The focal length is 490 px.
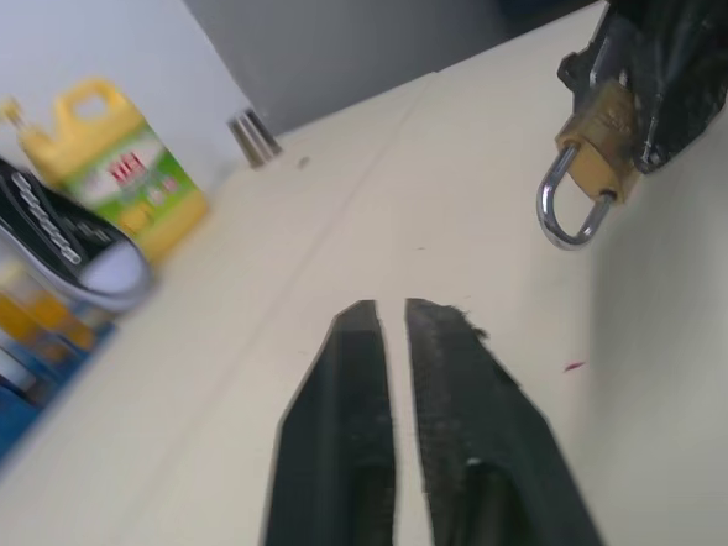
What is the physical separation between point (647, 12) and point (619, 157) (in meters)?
0.040

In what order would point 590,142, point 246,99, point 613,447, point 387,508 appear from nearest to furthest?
1. point 387,508
2. point 590,142
3. point 613,447
4. point 246,99

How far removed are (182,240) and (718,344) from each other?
1.837 ft

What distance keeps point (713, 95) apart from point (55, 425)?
48.1cm

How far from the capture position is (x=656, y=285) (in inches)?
7.93

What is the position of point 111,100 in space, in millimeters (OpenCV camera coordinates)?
(-287, -197, 543)

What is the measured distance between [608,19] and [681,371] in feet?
0.388

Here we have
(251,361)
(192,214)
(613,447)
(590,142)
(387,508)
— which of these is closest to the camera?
(387,508)

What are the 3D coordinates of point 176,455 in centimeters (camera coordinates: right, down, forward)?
(-11.1, 10.8, 28.3)

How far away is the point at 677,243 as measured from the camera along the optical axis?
212mm

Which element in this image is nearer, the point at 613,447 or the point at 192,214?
the point at 613,447

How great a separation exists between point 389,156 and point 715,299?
1.057ft

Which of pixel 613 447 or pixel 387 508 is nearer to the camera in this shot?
pixel 387 508

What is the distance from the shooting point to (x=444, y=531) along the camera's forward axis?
2.69 inches

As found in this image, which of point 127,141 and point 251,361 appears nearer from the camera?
point 251,361

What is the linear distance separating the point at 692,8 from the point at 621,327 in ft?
0.394

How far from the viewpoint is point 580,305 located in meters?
0.214

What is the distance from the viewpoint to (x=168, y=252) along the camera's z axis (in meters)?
0.588

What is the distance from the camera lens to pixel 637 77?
120mm

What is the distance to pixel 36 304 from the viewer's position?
46.1cm

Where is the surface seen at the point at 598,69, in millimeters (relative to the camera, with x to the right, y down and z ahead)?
(63, -55, 132)

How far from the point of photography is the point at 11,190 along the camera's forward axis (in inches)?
18.01

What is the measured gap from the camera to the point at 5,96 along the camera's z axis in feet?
1.744
